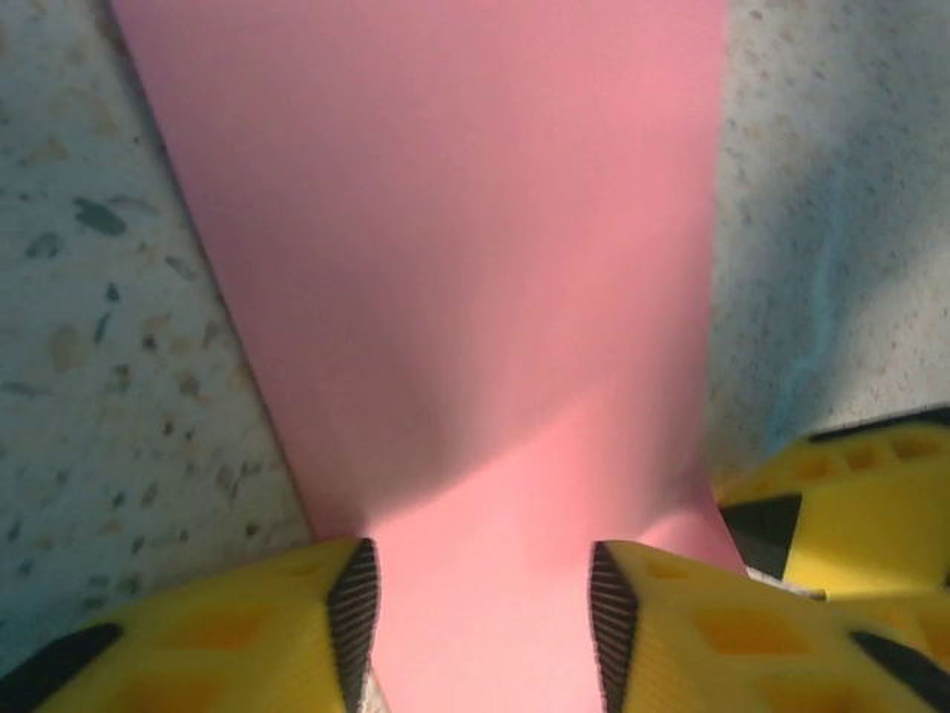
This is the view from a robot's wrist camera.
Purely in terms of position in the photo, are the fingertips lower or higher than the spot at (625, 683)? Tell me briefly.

The fingertips are higher in the photo.

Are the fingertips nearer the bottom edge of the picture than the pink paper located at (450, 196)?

Yes.

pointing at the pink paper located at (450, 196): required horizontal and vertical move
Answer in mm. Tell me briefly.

Go 5 mm left and 55 mm up.

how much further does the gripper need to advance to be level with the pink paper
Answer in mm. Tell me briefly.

20 mm or so.

